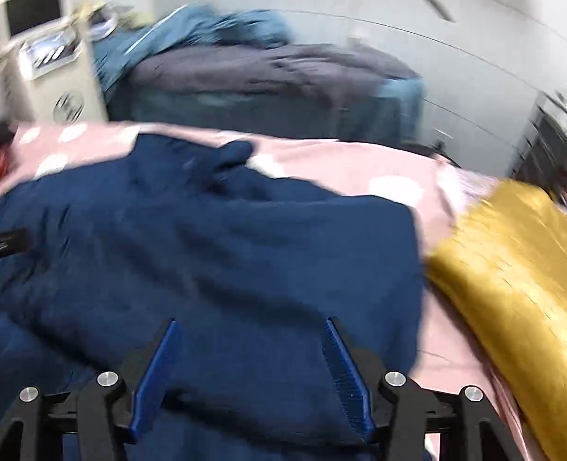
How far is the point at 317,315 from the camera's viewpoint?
202 mm

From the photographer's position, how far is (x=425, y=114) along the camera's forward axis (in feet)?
3.720

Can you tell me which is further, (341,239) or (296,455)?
(341,239)

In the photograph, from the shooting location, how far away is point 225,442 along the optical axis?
15.4 cm

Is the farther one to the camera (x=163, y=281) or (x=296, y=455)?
(x=163, y=281)

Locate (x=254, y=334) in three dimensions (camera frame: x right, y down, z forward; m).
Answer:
(-0.020, 0.077, 0.205)

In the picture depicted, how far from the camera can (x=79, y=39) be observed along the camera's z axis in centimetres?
79.7

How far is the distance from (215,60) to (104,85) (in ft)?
2.041

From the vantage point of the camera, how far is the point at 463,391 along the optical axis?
6.4cm

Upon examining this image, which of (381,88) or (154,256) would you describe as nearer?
(154,256)

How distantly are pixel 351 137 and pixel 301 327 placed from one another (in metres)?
0.693

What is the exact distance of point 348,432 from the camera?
5.48 inches

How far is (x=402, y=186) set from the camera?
0.386m

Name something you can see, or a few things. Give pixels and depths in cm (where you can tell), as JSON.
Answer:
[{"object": "gold cloth", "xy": [540, 301]}, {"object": "pink bedcover", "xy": [344, 156], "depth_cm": 43.3}]

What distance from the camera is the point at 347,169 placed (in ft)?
1.351

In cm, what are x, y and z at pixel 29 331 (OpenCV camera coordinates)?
(-24.2, 9.4, 18.3)

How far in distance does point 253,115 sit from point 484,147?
3.262 ft

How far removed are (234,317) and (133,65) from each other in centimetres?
145.3
